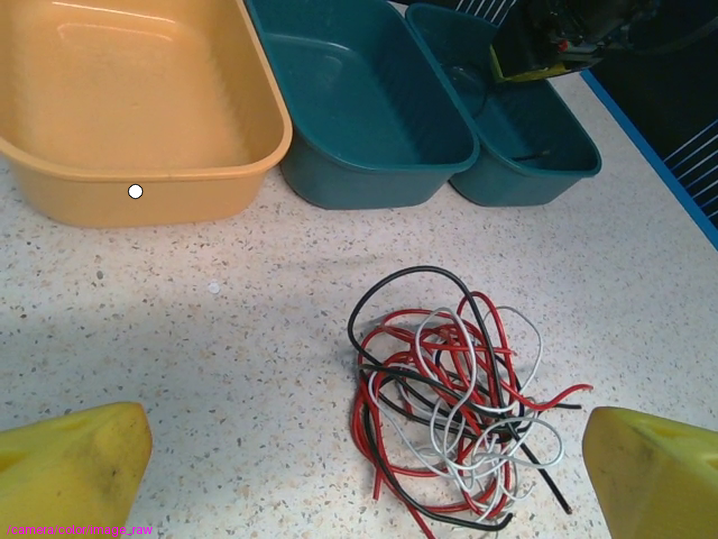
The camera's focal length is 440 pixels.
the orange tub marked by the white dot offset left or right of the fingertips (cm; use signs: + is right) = -12.3
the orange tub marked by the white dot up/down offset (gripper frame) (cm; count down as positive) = -0.5
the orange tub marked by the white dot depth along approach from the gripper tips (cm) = 15.5
